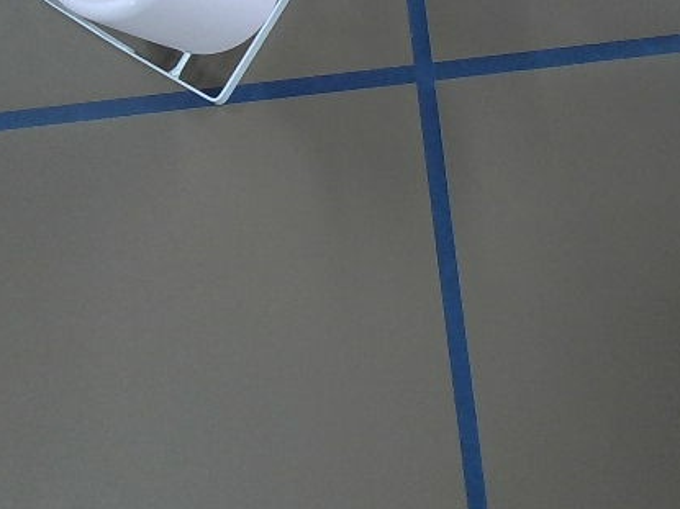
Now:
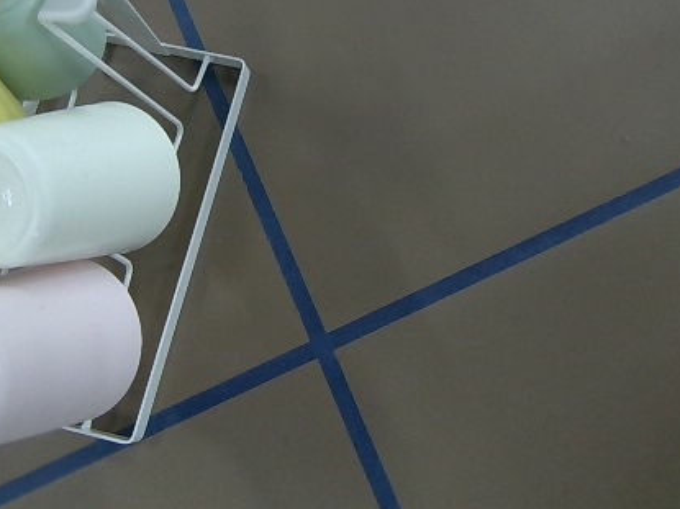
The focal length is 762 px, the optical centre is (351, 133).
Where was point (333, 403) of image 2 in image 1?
[419, 128]
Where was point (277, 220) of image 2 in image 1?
out of view
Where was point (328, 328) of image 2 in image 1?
[436, 58]
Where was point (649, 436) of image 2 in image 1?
out of view
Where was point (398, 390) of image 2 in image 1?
[487, 136]
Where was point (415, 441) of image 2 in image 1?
[488, 186]
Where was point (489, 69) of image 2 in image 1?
out of view
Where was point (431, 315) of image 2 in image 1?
[542, 77]
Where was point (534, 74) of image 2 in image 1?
out of view
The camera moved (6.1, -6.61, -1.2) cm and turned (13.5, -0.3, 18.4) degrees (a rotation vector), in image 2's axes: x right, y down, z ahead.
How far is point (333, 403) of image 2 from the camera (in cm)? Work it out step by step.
Same point in image 1: (419, 128)
Lens distortion: small
Without the rotation = (419, 128) rotated by (-13.5, 0.3, -18.4) degrees = (449, 285)
Parallax in y = 285 − 403 = -118 px
Pixels from centre = 285 − 133 = 152 px
Depth = (focal length × move down − pixels from centre × move ahead) / parallax = (762 × (-6.61) − 152 × (-1.2)) / (-118) = (-5036.82 − (-182.4)) / (-118) = -4854.42 / (-118) = 41.1 cm
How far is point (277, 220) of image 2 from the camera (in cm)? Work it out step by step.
Same point in image 1: out of view, so can't triangulate
Depth by eye ≈ 44.7 cm
